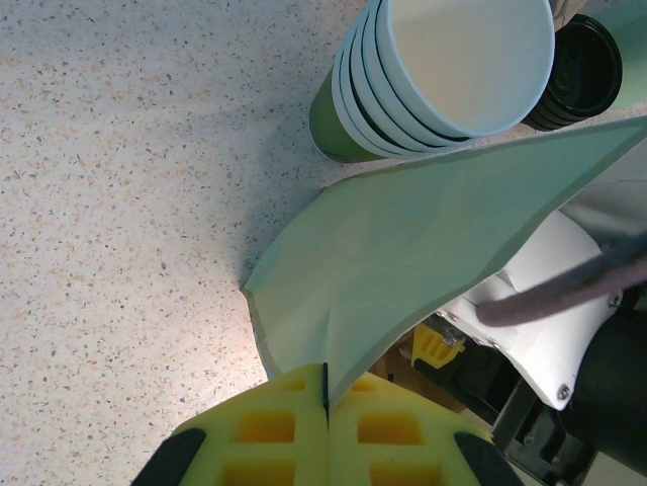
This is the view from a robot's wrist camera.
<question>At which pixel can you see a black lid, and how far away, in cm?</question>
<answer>(578, 70), 36 centimeters</answer>
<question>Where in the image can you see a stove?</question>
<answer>no stove in view</answer>
